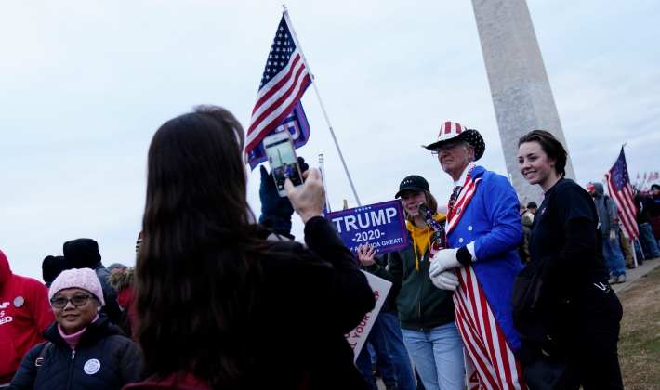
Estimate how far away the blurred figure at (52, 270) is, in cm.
579.3
